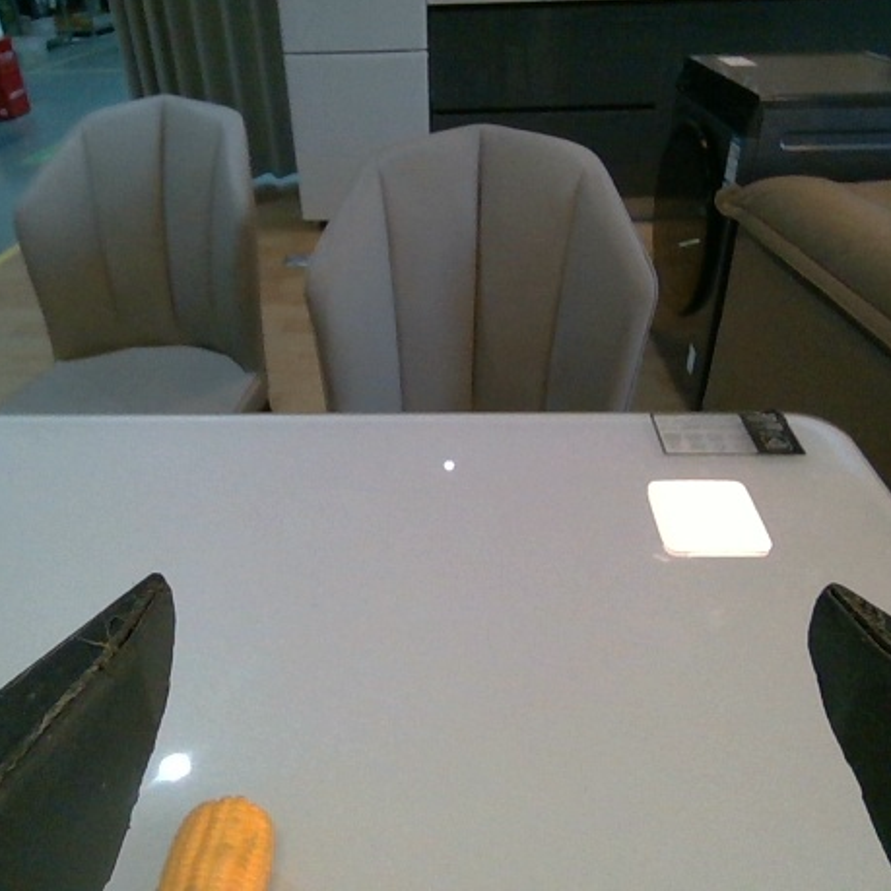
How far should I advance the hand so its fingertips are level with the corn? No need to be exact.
15 cm
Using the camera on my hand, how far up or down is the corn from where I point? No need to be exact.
Down by 30 cm
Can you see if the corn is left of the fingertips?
Yes
